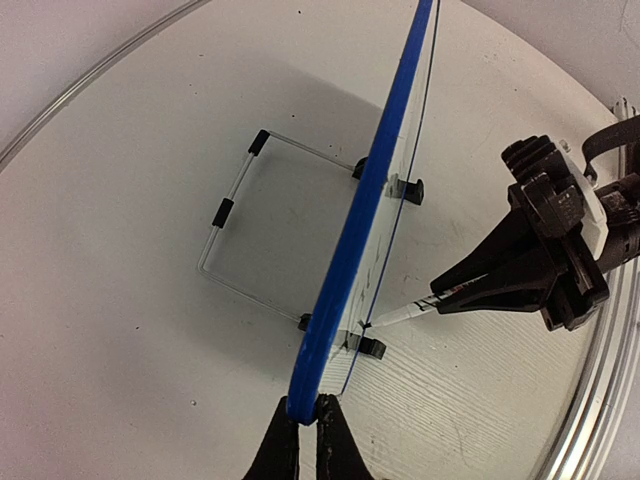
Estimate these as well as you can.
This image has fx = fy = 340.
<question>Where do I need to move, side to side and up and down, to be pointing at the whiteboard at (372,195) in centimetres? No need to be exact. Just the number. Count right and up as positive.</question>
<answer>1, 6</answer>
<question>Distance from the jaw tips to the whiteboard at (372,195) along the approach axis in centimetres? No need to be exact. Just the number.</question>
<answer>1</answer>
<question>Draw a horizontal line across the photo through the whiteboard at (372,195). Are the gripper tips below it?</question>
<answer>yes</answer>
